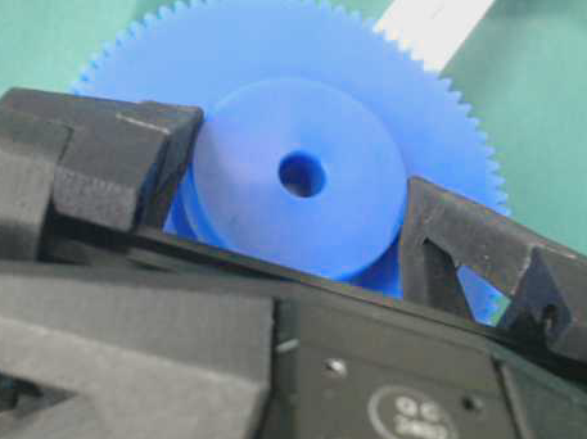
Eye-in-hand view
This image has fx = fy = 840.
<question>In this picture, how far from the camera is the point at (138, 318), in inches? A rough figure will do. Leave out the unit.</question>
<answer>4</answer>
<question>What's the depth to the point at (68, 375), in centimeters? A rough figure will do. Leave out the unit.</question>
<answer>9</answer>
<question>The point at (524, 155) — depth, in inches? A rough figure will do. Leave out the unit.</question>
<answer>11</answer>
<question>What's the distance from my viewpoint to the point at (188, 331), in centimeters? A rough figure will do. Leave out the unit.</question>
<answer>9</answer>
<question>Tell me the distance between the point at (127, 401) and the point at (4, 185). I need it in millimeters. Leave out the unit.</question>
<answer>44</answer>
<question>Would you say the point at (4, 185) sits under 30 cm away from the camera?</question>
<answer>yes</answer>
